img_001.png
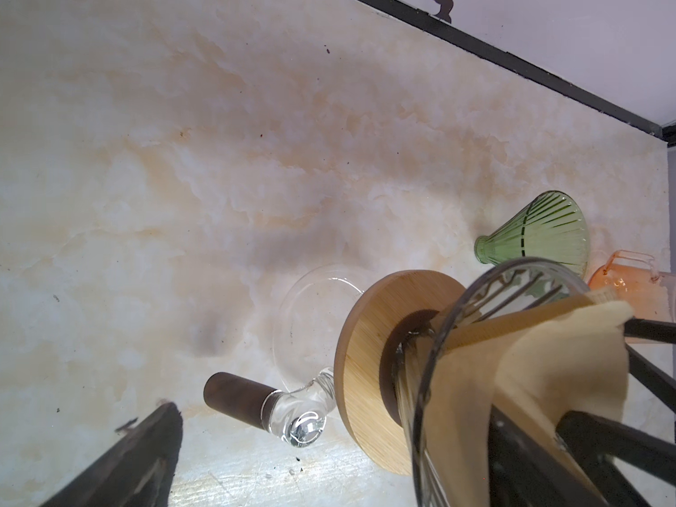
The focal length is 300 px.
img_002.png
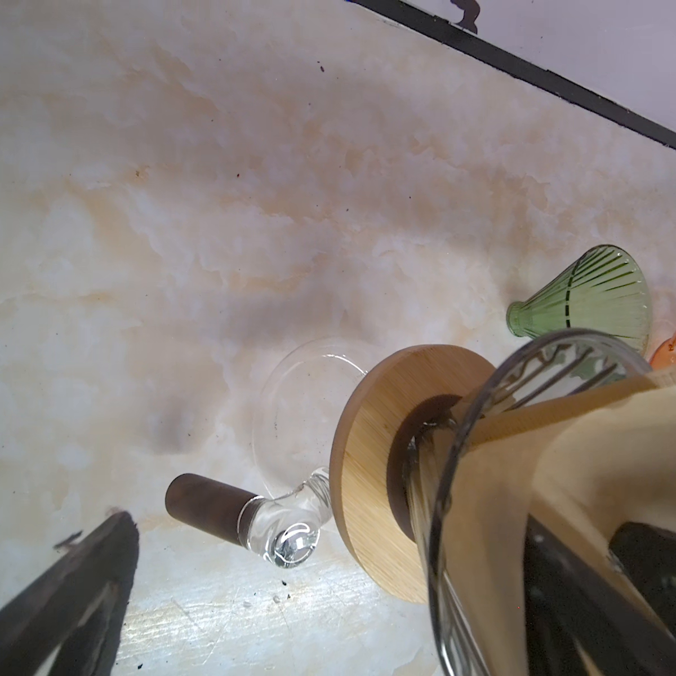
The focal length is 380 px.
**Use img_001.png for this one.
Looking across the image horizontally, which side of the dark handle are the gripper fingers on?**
Right.

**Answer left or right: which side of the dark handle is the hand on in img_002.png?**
Right.

